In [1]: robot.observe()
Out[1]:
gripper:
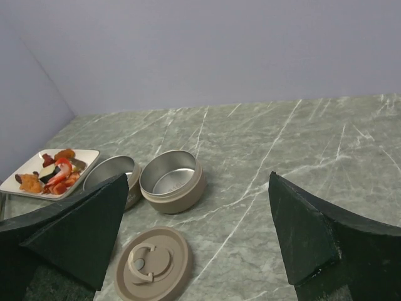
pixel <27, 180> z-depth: 22.8 in
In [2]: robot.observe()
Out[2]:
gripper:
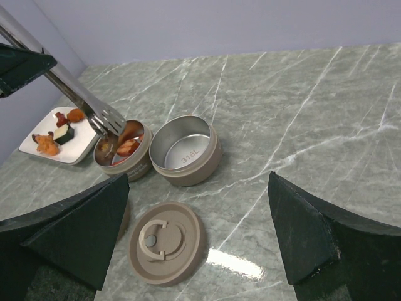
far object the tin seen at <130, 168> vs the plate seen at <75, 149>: the plate
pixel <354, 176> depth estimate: 12.7 in
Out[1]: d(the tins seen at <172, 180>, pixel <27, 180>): 14.6 in
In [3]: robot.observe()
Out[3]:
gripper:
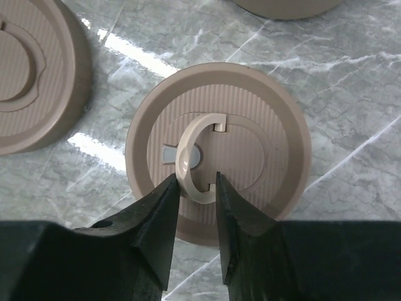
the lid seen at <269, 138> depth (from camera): 6.0 in
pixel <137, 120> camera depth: 5.7 in
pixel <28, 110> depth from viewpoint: 6.1 in
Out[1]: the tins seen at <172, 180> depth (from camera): 19.1 in
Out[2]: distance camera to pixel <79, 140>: 22.9 in
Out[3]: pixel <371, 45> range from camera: 6.4 in
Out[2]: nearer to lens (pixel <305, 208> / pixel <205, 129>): pixel <305, 208>
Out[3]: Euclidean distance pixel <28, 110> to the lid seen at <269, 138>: 6.0 in
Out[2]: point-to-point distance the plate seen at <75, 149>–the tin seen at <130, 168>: 8.9 in
